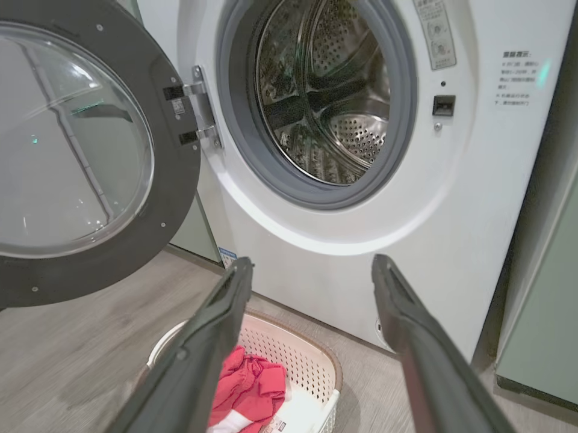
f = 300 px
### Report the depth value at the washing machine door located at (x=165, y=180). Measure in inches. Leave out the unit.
20.1

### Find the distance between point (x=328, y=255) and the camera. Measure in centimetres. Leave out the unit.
51.9

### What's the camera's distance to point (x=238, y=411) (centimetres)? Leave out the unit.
47.3

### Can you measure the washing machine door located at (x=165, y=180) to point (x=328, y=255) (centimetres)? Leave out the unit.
30.8

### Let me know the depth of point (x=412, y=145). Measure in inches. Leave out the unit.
13.9

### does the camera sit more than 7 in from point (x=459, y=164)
Yes.

